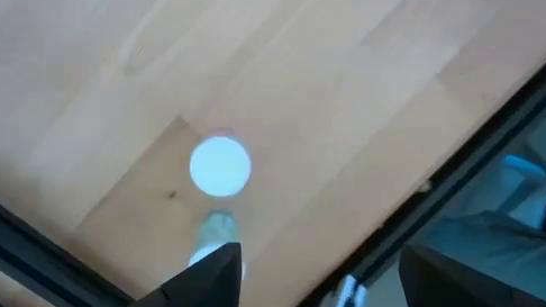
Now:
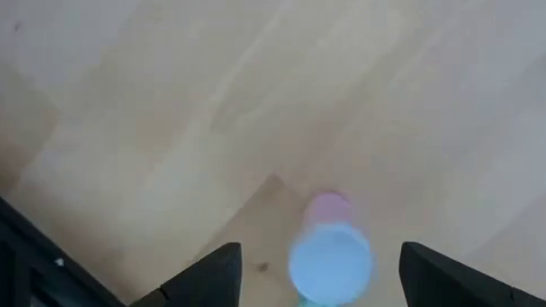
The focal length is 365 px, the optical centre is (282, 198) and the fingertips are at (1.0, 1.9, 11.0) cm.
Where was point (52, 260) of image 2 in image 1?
out of view
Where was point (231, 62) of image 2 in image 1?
[139, 17]
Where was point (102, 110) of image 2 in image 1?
[13, 56]
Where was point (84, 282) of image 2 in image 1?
[3, 216]
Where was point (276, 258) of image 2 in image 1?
[183, 185]
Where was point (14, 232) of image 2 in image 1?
out of view
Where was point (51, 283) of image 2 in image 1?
out of view
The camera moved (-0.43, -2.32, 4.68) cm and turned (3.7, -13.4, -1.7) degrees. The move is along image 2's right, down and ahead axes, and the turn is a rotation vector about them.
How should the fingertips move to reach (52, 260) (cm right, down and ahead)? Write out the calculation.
Match in image 1: out of view, so can't triangulate
Estimated depth ~ 18.3 cm
Right of the camera ~ -11.7 cm
Down from the camera ~ 3.2 cm
Offset = (right, down, depth) - fingertips = (-11.7, 3.2, 18.3) - (1.0, 1.9, 11.0) = (-12.7, 1.3, 7.3) cm
Would the fingertips close on that exact spot? no
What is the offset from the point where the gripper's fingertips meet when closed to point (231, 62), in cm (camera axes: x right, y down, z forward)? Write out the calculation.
Match in image 1: (139, 17)
Lens distortion: small
Corrected for the turn = (139, 17) rotated by (-3.7, 13.4, 1.7) degrees = (238, 52)
Disparity in y = 52 - 62 = -10 px
Pixels from centre = 52 - 198 = -146 px
Depth = (focal length * move down - pixels from centre * move ahead) / disparity = (365 * (-2.32) - (-146) * 4.68) / (-10) = (-846.8 - (-683.28)) / (-10) = -163.52 / (-10) = 16.4 cm
Right of the camera = (x - centre x) * depth / focal length = (231 - 282) * 16.4 / 365 = -2.3 cm
Down from the camera = (y - centre y) * depth / focal length = (62 - 198) * 16.4 / 365 = -6.1 cm
Offset = (right, down, depth) - fingertips = (-2.3, -6.1, 16.4) - (1.0, 1.9, 11.0) = (-3.3, -8.0, 5.4) cm
Would the fingertips close on that exact spot? no
